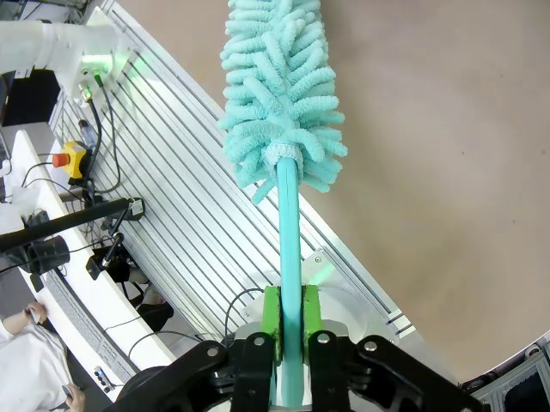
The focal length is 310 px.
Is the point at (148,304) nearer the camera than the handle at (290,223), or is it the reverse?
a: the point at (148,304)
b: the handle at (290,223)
b
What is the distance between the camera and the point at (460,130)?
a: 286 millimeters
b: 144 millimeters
a
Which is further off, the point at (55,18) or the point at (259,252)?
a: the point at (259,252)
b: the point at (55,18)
b
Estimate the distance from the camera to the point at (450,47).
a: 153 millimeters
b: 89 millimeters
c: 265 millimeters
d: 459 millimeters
c
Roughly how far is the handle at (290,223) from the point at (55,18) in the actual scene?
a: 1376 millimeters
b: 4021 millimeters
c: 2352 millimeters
c
